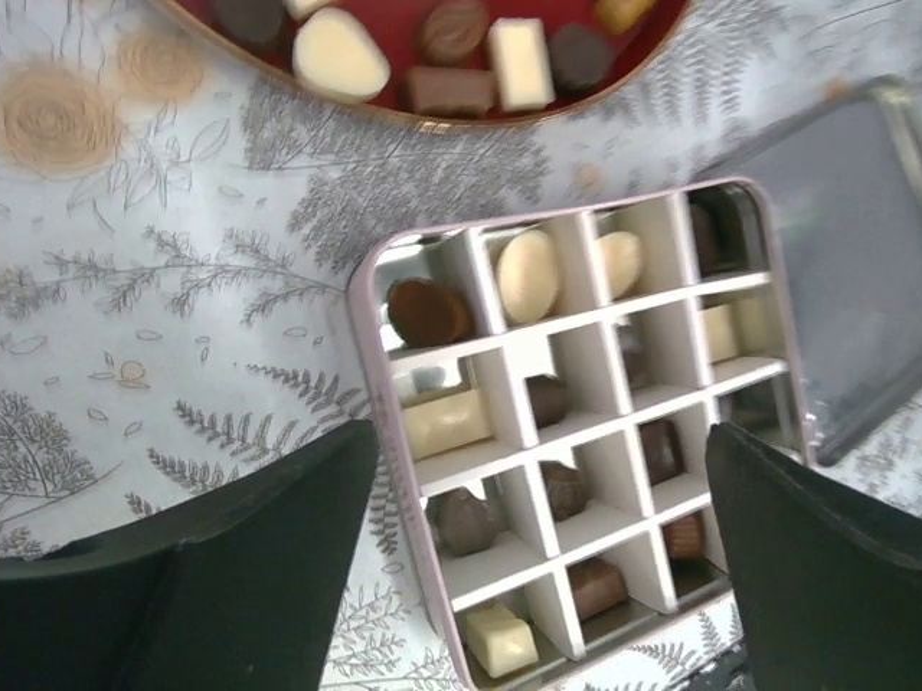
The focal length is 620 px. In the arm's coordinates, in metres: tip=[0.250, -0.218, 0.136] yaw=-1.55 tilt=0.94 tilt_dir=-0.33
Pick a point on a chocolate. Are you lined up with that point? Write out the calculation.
Chocolate: pixel (447, 92)
Spot straight below the gripper: (428, 396)
Offset right in the picture ≈ 0.007 m
Offset up in the picture ≈ 0.123 m
Picture right, in the arm's axes = (cos(yaw), sin(yaw)) = (cos(-1.55), sin(-1.55)) = (0.021, -1.000)
Picture up, in the arm's axes = (-sin(yaw), cos(yaw)) = (1.000, 0.021)
Move = offset right × picture right + offset up × picture up = 0.007 × (0.021, -1.000) + 0.123 × (1.000, 0.021) = (0.123, -0.004) m
Goal = tip + move = (0.250, -0.218) + (0.123, -0.004) = (0.373, -0.222) m
Distance to move = √(0.123² + (-0.004)²) = 0.123 m
Lined up (within 0.02 m)? 0.123 ≥ 0.02, so no
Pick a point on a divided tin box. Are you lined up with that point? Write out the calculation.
Divided tin box: pixel (604, 356)
Spot straight below the gripper: (428, 396)
Offset right in the picture ≈ 0.066 m
Offset up in the picture ≈ 0.016 m
Picture right, in the arm's axes = (cos(yaw), sin(yaw)) = (cos(-1.55), sin(-1.55)) = (0.021, -1.000)
Picture up, in the arm's axes = (-sin(yaw), cos(yaw)) = (1.000, 0.021)
Move = offset right × picture right + offset up × picture up = 0.066 × (0.021, -1.000) + 0.016 × (1.000, 0.021) = (0.017, -0.066) m
Goal = tip + move = (0.250, -0.218) + (0.017, -0.066) = (0.267, -0.284) m
Distance to move = √(0.017² + (-0.066)²) = 0.068 m
Lined up (within 0.02 m)? 0.068 ≥ 0.02, so no
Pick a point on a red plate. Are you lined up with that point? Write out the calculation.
Red plate: pixel (651, 32)
Spot straight below the gripper: (428, 396)
Offset right in the picture ≈ 0.109 m
Offset up in the picture ≈ 0.171 m
Picture right, in the arm's axes = (cos(yaw), sin(yaw)) = (cos(-1.55), sin(-1.55)) = (0.021, -1.000)
Picture up, in the arm's axes = (-sin(yaw), cos(yaw)) = (1.000, 0.021)
Move = offset right × picture right + offset up × picture up = 0.109 × (0.021, -1.000) + 0.171 × (1.000, 0.021) = (0.173, -0.105) m
Goal = tip + move = (0.250, -0.218) + (0.173, -0.105) = (0.423, -0.323) m
Distance to move = √(0.173² + (-0.105)²) = 0.202 m
Lined up (within 0.02 m)? 0.202 ≥ 0.02, so no
